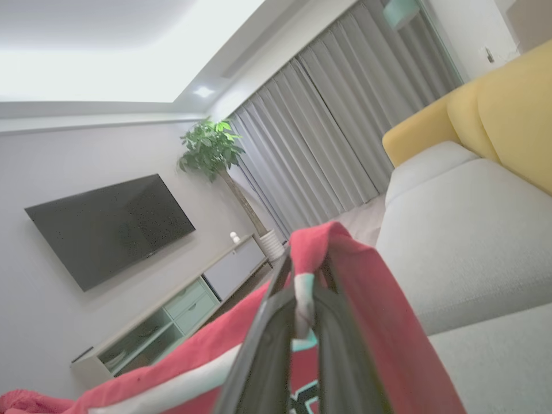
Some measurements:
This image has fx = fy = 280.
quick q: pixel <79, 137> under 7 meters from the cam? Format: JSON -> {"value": true}
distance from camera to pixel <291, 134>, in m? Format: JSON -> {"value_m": 3.93}
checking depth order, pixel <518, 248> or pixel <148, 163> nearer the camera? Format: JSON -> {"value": "pixel <518, 248>"}
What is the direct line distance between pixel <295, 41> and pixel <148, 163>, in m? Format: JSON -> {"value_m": 2.22}
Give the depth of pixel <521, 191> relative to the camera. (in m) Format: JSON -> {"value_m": 0.76}
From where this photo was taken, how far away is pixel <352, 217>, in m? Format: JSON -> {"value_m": 3.41}
